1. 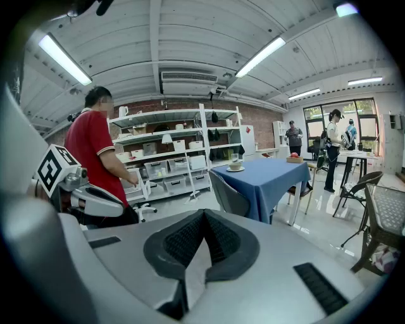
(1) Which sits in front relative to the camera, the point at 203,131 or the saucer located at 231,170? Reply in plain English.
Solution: The saucer located at 231,170 sits closer.
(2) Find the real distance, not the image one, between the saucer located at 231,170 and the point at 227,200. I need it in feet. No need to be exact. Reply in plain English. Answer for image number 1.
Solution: Approximately 1 foot.
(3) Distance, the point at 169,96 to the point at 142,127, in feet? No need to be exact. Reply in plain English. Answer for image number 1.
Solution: Looks like 4 feet.
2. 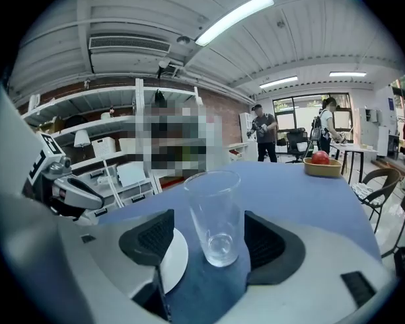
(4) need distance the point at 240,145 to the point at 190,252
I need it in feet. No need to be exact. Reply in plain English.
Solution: Looks like 10 feet.
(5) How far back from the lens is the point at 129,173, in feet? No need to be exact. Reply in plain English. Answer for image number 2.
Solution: Maybe 3 feet.
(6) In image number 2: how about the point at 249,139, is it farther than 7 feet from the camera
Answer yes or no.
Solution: Yes.
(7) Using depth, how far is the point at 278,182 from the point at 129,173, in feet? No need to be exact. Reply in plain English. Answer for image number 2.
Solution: approx 4 feet
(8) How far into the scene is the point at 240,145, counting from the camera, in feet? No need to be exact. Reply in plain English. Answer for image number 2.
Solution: The camera is 9 feet from the point at 240,145.
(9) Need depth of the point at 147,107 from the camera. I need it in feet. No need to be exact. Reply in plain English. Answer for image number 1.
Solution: The depth is 7 feet.
